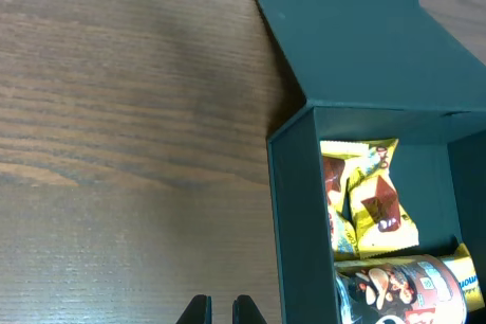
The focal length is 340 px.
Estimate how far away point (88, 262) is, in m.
0.259
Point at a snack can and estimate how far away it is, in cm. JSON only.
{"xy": [402, 295], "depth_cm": 23.4}
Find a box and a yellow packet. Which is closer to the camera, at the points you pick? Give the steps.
Box: pixel (394, 83), depth ≈ 26.7 cm
Yellow packet: pixel (458, 261), depth ≈ 30.1 cm
Comparison: 26.7 < 30.1
Answer: box
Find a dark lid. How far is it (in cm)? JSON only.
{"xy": [373, 56], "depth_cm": 28.7}
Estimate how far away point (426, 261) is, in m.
0.262
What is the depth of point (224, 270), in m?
0.283
